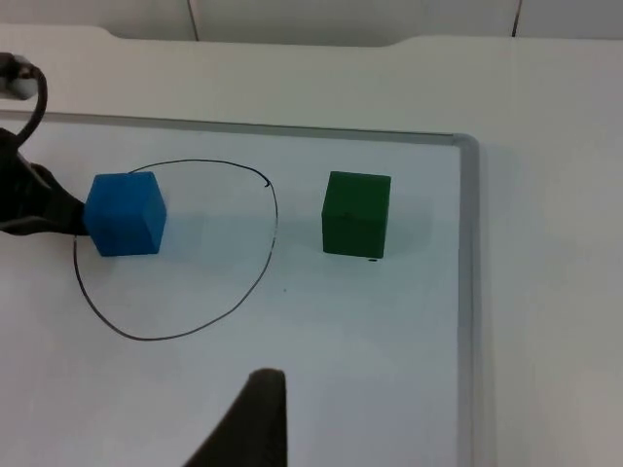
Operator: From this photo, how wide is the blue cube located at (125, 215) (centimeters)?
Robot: about 7.1 centimeters
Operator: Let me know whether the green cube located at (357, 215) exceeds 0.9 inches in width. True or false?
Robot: true
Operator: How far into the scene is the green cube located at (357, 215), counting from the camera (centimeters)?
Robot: about 45.0 centimeters
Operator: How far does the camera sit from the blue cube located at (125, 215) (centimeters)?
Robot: about 46.6 centimeters
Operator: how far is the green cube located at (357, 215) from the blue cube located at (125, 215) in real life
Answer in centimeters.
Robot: about 18.2 centimeters
